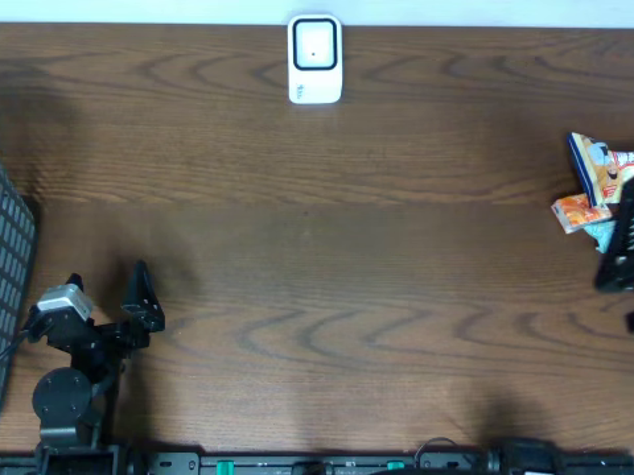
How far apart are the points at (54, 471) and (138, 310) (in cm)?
18.6
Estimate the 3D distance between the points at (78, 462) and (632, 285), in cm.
54.3
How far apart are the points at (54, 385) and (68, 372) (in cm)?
1.7
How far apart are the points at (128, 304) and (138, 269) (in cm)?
5.5
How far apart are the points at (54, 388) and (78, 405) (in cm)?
3.0
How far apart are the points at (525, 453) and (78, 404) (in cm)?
49.8
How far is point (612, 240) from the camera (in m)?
0.41
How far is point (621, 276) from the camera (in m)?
0.39
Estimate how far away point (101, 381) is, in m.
0.67
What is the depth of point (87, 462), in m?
0.63
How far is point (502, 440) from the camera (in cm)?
71.5
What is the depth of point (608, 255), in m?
0.41
